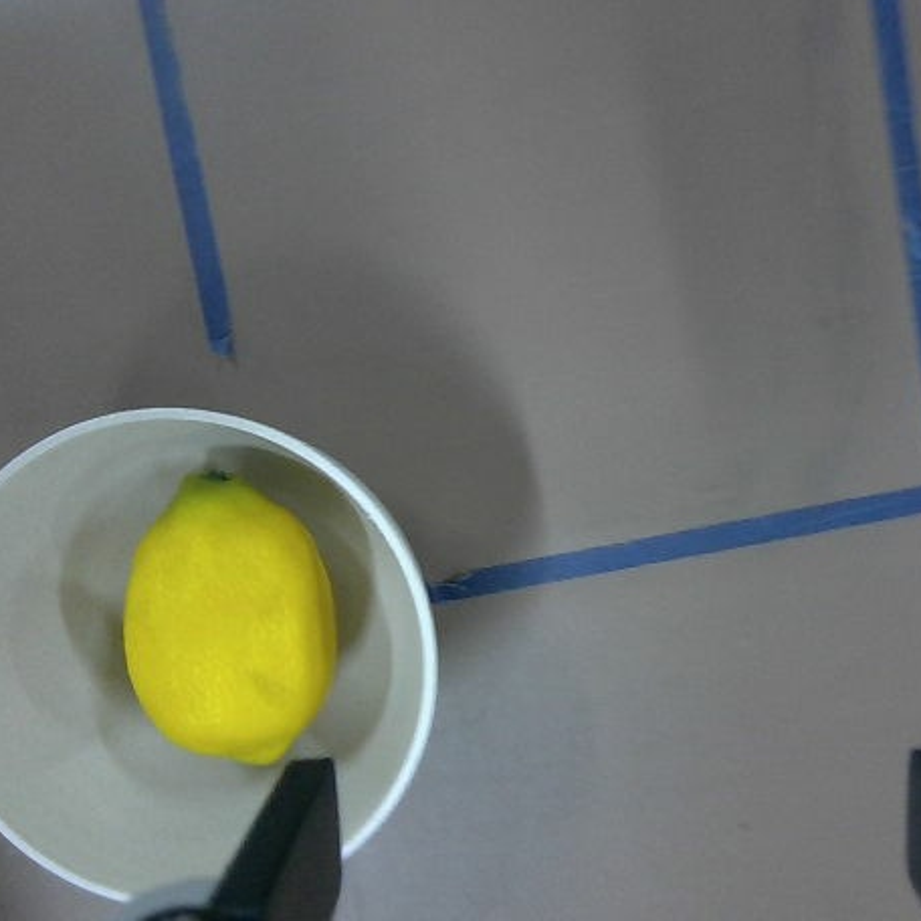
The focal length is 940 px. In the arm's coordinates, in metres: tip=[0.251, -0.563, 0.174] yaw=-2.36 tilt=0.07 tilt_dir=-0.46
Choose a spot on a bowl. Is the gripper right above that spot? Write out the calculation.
Bowl: pixel (47, 738)
Where the gripper would land: (594, 575)
Gap right in the picture ≈ -0.177 m
Gap up in the picture ≈ -0.041 m
Picture right, in the arm's axes = (cos(yaw), sin(yaw)) = (cos(-2.36), sin(-2.36)) = (-0.710, -0.704)
Picture up, in the arm's axes = (-sin(yaw), cos(yaw)) = (0.704, -0.710)
Move = gap right × picture right + gap up × picture up = -0.177 × (-0.710, -0.704) + (-0.041) × (0.704, -0.710) = (0.097, 0.154) m
Target = tip + move = (0.251, -0.563) + (0.097, 0.154) = (0.348, -0.409) m
Distance to move = √(0.097² + 0.154²) = 0.182 m
Lined up (within 0.02 m)? 0.182 ≥ 0.02, so no
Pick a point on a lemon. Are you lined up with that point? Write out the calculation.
Lemon: pixel (231, 623)
Where the gripper would land: (594, 575)
Gap right in the picture ≈ -0.111 m
Gap up in the picture ≈ -0.001 m
Picture right, in the arm's axes = (cos(yaw), sin(yaw)) = (cos(-2.36), sin(-2.36)) = (-0.710, -0.704)
Picture up, in the arm's axes = (-sin(yaw), cos(yaw)) = (0.704, -0.710)
Move = gap right × picture right + gap up × picture up = -0.111 × (-0.710, -0.704) + (-0.001) × (0.704, -0.710) = (0.078, 0.079) m
Target = tip + move = (0.251, -0.563) + (0.078, 0.079) = (0.329, -0.484) m
Distance to move = √(0.078² + 0.079²) = 0.111 m
Lined up (within 0.02 m)? 0.111 ≥ 0.02, so no
